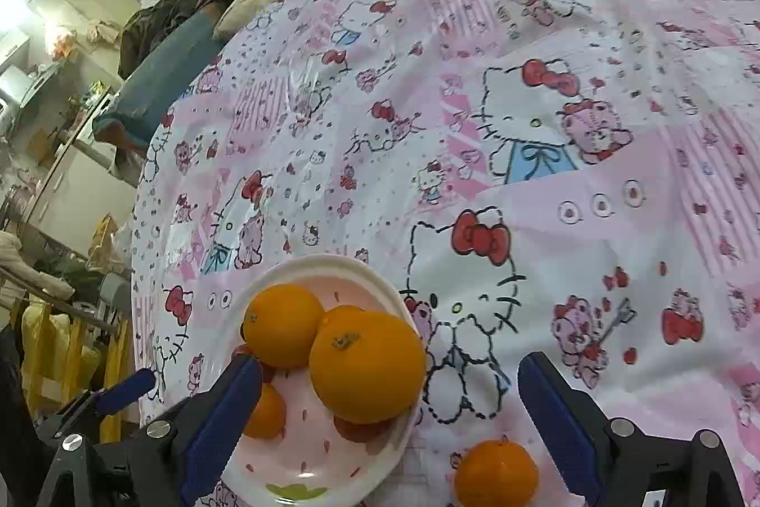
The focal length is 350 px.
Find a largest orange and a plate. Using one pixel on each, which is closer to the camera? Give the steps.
Largest orange: pixel (367, 359), depth ≈ 15.7 cm
Plate: pixel (305, 473), depth ≈ 20.6 cm
Depths: 15.7 < 20.6
Closer: largest orange
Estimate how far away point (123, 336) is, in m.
1.16
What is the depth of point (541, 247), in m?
0.19
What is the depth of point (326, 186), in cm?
29.9
